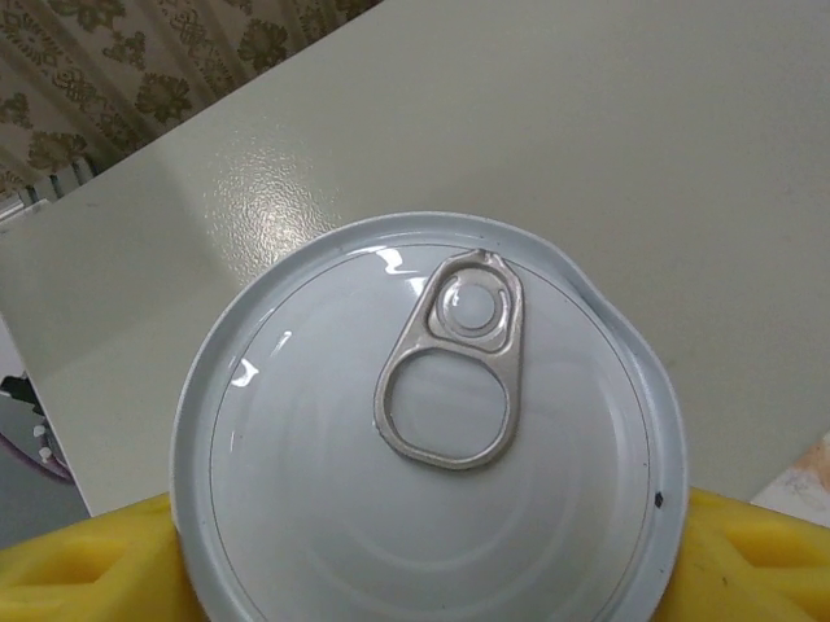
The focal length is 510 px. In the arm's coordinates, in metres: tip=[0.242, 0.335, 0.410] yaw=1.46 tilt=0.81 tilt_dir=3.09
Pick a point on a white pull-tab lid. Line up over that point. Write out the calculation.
White pull-tab lid: at (428, 454)
Spot straight below the gripper: (425, 503)
Gap right in the picture ≈ 0.002 m
Gap up in the picture ≈ 0.007 m
Picture right, in the arm's axes = (cos(yaw), sin(yaw)) = (cos(1.46), sin(1.46)) = (0.111, 0.994)
Picture up, in the arm's axes = (-sin(yaw), cos(yaw)) = (-0.994, 0.111)
Move = gap right * picture right + gap up * picture up = 0.002 * (0.111, 0.994) + 0.007 * (-0.994, 0.111) = (-0.007, 0.003) m
New position = tip + move = (0.242, 0.335) + (-0.007, 0.003) = (0.235, 0.338) m
Length of the move = sqrt((-0.007)^2 + 0.003^2) = 0.008 m
Lined up to begin with (within 0.02 m)? 0.008 < 0.02, so yes
